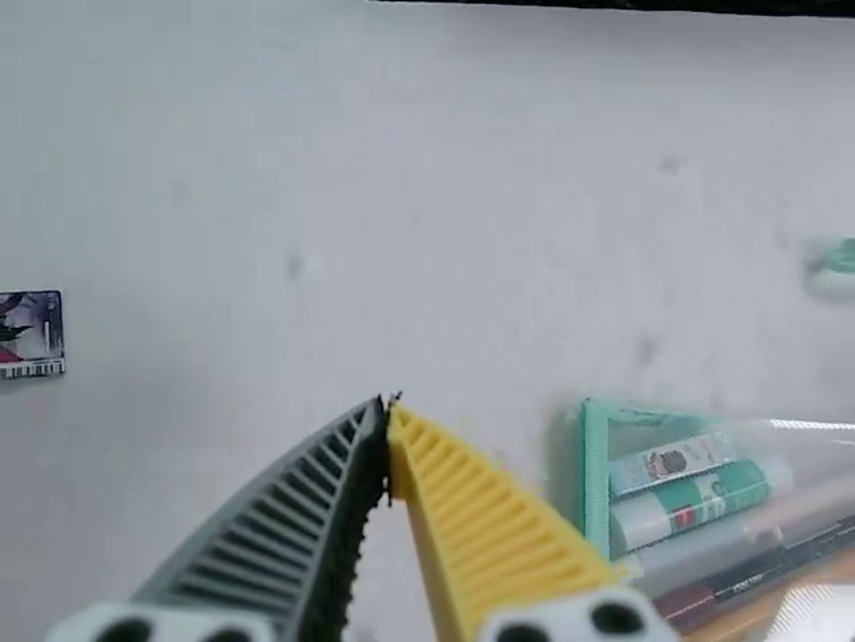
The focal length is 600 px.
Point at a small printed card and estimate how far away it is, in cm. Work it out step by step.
Location: (30, 335)
Edges: (32, 290), (32, 376)
Apparent size = 376 - 290 = 86 px
Physical size: about 4.9 cm
Depth = focal length * physical size / apparent size = 600 * 4.9 / 86 = 34.2 cm
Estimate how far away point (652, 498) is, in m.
0.28
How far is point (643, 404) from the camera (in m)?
0.29
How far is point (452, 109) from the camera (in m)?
0.37
